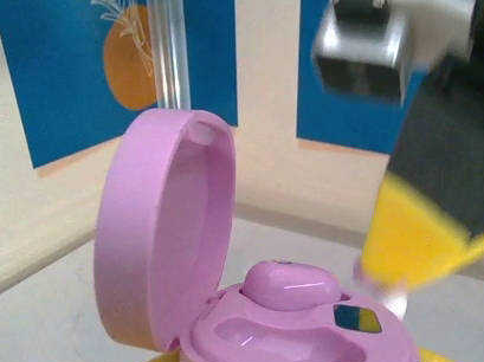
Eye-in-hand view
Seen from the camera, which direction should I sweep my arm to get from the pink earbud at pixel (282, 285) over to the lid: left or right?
Left
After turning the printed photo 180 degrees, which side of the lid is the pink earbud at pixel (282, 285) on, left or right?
Left
